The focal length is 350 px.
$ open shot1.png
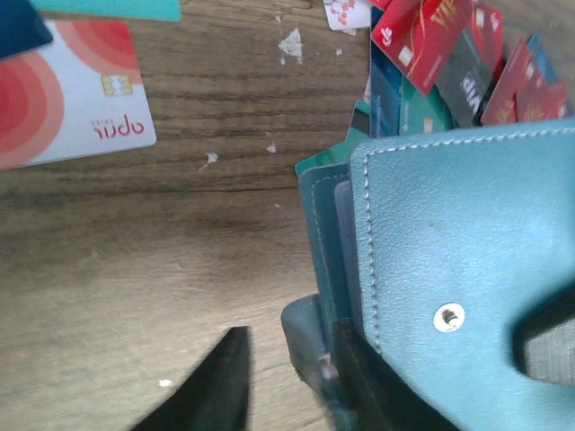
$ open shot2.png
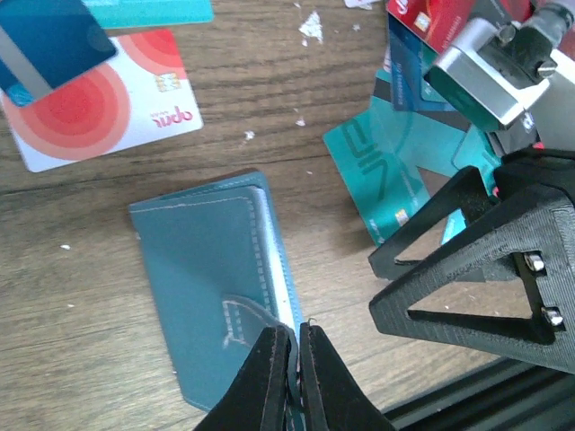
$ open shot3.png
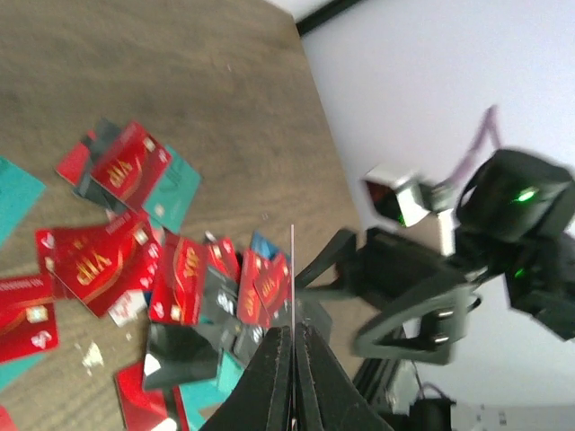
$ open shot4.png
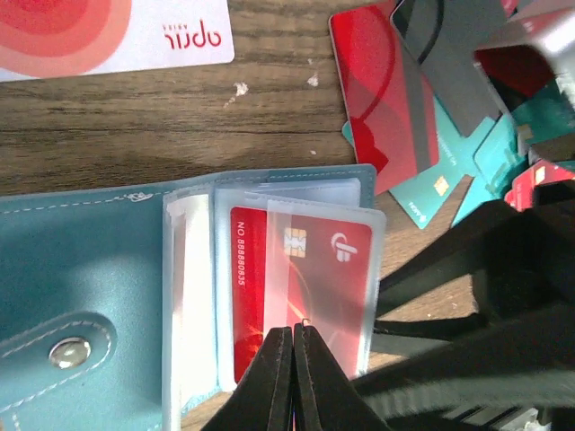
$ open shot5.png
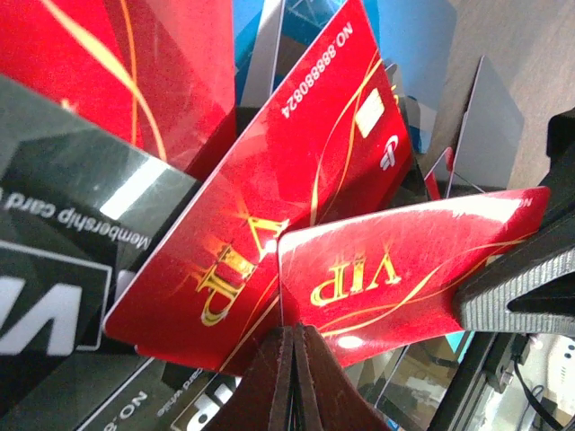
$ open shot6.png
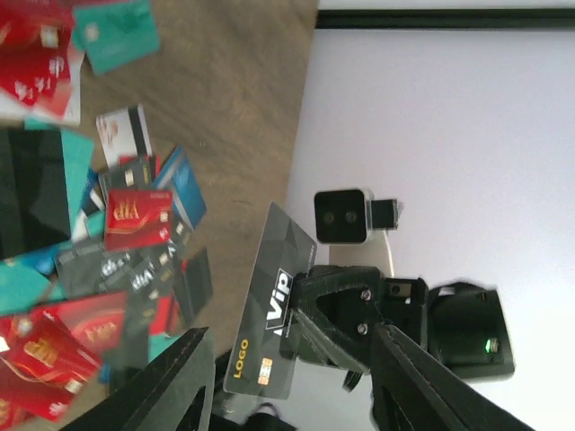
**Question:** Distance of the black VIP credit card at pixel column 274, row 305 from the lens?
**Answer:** 168 mm

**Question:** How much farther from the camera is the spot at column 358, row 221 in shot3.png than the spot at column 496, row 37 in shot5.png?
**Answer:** 626 mm

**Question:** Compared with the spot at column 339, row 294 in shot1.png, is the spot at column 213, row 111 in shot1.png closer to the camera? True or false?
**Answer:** False

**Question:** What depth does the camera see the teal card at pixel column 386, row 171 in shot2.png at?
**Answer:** 234 mm

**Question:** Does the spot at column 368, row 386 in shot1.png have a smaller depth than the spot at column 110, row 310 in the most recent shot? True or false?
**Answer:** True

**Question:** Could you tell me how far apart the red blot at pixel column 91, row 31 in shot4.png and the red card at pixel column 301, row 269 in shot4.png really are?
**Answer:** 105 mm

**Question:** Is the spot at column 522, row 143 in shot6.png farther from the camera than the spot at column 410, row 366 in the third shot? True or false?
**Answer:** False

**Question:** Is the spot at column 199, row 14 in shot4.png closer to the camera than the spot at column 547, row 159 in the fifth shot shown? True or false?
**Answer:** True

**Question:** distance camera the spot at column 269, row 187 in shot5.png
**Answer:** 76 mm

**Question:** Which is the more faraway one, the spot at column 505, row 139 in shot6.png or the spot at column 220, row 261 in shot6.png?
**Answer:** The spot at column 505, row 139 in shot6.png

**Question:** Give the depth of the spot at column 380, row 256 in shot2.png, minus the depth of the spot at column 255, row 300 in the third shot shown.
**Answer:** -218 mm

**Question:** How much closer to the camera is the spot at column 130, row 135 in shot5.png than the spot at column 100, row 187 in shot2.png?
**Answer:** 120 mm

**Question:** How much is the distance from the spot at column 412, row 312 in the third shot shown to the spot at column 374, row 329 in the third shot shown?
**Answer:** 28 mm

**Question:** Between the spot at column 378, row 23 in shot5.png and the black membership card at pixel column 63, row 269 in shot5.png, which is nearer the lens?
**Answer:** The black membership card at pixel column 63, row 269 in shot5.png

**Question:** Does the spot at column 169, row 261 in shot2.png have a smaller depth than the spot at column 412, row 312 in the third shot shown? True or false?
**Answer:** True

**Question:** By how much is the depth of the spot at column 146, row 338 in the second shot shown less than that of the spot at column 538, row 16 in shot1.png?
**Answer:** 117 mm

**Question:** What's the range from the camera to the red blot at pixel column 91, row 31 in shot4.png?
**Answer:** 110 mm

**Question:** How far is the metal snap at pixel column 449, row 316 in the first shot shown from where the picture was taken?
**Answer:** 96 mm

